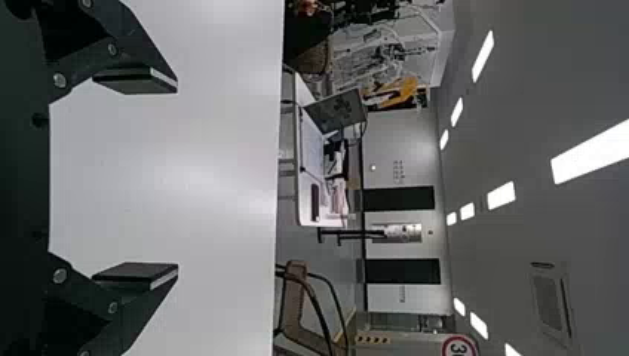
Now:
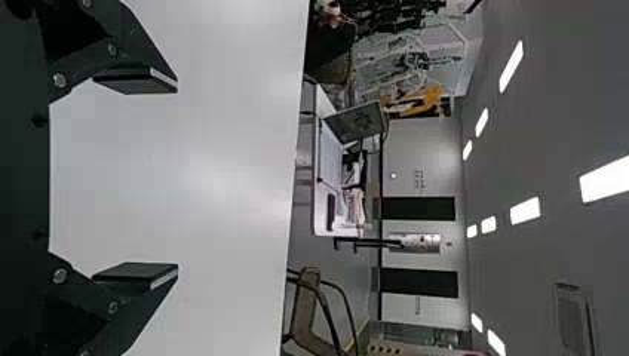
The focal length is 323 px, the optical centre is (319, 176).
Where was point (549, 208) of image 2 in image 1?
[523, 191]
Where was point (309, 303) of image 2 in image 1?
[297, 296]
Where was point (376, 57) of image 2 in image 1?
[352, 49]
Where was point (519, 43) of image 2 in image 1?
[490, 33]
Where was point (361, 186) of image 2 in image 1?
[344, 175]
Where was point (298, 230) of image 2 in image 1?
[284, 225]
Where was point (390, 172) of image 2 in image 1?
[370, 165]
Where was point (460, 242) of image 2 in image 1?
[441, 230]
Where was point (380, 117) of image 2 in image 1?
[360, 105]
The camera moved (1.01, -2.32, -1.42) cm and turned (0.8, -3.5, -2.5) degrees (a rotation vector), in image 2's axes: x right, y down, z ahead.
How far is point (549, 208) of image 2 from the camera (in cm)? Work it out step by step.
In image 1: (523, 191)
Lens distortion: small
Without the rotation = (523, 191) rotated by (-0.8, 3.5, 2.5) degrees = (551, 206)
Parallax in x = 551 - 549 = 2 px, too small to triangulate
Estimated depth ≈ 393.2 cm
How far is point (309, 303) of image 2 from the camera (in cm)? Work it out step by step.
In image 1: (297, 296)
Lens distortion: small
Without the rotation = (297, 296) rotated by (-0.8, 3.5, 2.5) degrees = (311, 300)
Parallax in y = 300 - 303 = -3 px, too small to triangulate
Estimated depth ≈ 188.1 cm
